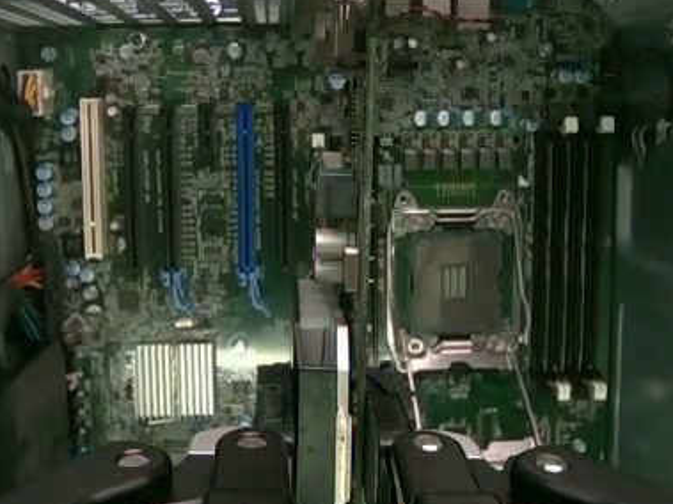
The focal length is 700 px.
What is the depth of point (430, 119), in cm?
38.3
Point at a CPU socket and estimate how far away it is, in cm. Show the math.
Position in the image: (455, 272)
Endpoints: (452, 207), (455, 363)
Size in pixels = √((455 − 452)² + (363 − 207)²) = 156 px
True size ≈ 8.7 cm
Depth = focal length × true size / size in pixels = 700 × 8.7 / 156 = 39.0 cm
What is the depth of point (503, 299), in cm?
39.2
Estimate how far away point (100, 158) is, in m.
0.373
